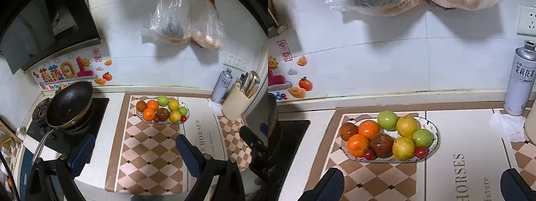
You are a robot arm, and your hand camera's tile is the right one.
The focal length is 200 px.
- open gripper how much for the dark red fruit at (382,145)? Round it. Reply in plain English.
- roughly 6 cm
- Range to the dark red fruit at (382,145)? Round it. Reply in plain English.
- I'd estimate 48 cm.
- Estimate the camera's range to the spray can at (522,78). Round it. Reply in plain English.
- About 51 cm from the camera.
